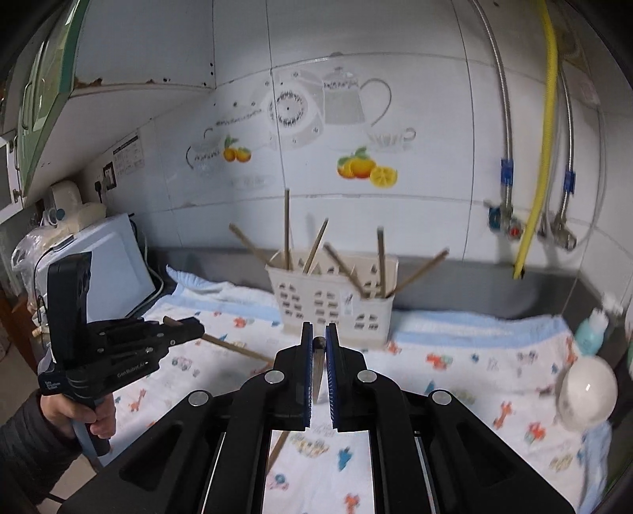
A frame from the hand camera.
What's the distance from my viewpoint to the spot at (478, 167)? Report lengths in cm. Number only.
30.6
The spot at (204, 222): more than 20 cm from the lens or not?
yes
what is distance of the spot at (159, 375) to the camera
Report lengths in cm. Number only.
34.9
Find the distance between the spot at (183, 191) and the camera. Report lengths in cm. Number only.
49.5
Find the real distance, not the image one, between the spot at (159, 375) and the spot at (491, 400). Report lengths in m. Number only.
0.555
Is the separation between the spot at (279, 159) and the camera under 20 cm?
no
